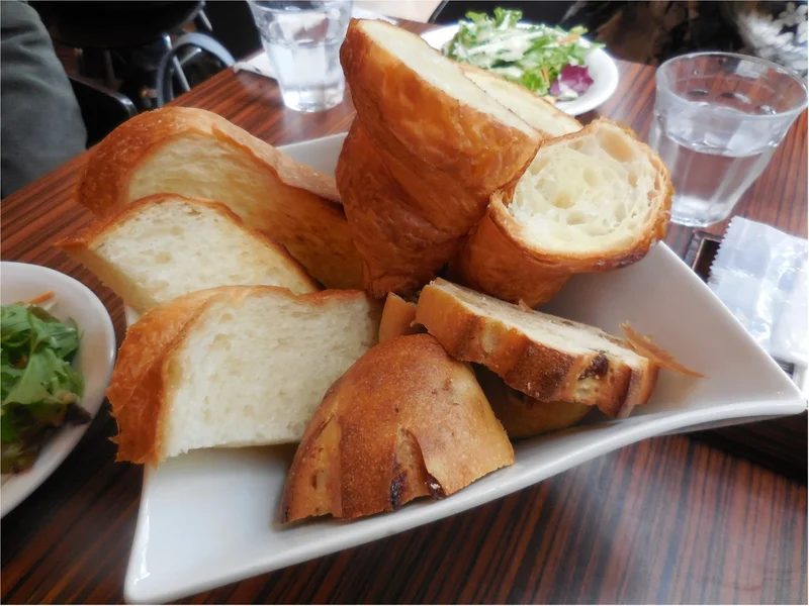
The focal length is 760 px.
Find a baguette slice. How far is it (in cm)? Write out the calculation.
Location: (226, 182)
Endpoints: (104, 139), (349, 232)
Size in pixels = sqrt((349 - 104)**2 + (232 - 139)**2) = 262 px
Actual size ~ 11.0 cm
Distance from the camera = focal length * actual size / size in pixels = 760 * 11.0 / 262 = 31.9 cm
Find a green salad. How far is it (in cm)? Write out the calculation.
Location: (525, 53)
Endpoints: (458, 32), (592, 79)
Size in pixels = sqrt((592 - 458)**2 + (79 - 32)**2) = 142 px
Actual size ~ 10.0 cm
Distance from the camera = focal length * actual size / size in pixels = 760 * 10.0 / 142 = 53.5 cm
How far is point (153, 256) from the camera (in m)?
0.30
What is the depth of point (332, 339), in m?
0.30
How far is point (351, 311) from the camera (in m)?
0.30
